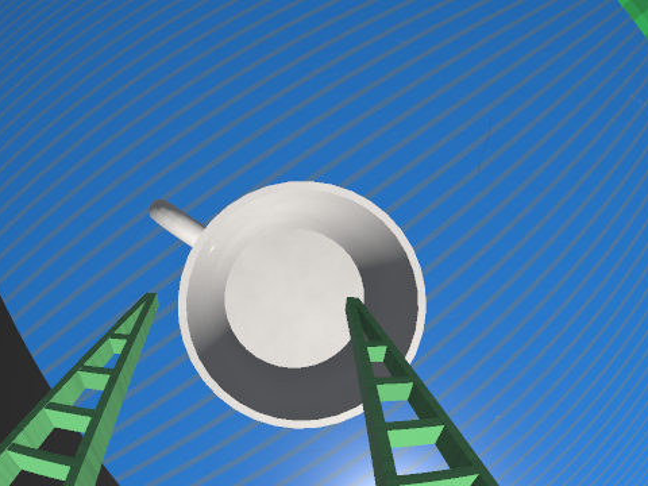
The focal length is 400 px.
Gripper needs to go left or right to reach the mug seen at [292, 299]? Right.
Gripper needs to go left or right to reach the surface at [629, 204]? Right.
Gripper needs to go left or right to reach the surface at [613, 382]? Right.
Gripper needs to go left or right to reach the surface at [506, 199]? Right.
Compute the distance along the gripper's forward axis from the finger tips to the mug seen at [292, 299]. Answer in centimeters. Roughly 7.5cm.
How far is the surface at [629, 204] from me, looking through this camera? Answer in centimeters. Roughly 23.6cm.
After a 6cm push forward along its pointing axis, is the end effector still shy of the surface at [506, 199]? Yes.
